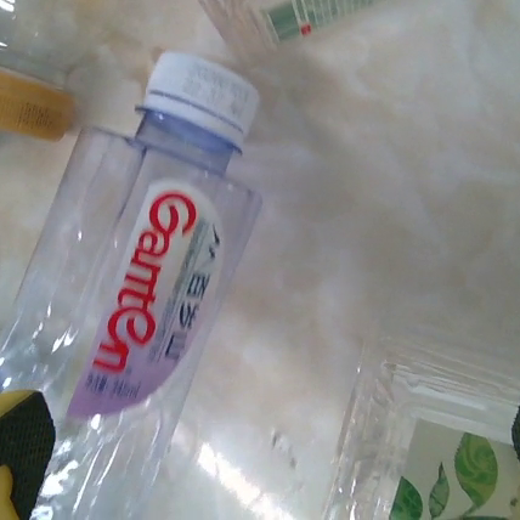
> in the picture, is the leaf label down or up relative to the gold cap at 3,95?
down
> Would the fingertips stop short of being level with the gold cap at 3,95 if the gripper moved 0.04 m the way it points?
yes
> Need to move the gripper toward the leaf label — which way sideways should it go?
right
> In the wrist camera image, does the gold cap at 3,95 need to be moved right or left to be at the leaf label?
right
